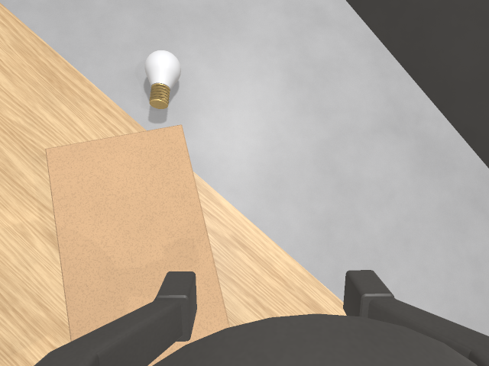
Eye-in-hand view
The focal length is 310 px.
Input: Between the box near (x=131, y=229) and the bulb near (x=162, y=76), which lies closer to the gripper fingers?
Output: That's the box.
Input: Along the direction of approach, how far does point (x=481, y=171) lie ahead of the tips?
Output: 8.8 inches forward.
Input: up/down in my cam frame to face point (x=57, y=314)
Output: Move the hand down.
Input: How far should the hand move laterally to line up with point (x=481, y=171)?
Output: 9.6 inches right to line up with point (x=481, y=171).
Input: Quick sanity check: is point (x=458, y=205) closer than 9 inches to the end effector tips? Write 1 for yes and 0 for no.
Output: 0
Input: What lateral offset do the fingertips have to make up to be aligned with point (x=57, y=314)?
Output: Something like 6.0 inches left.
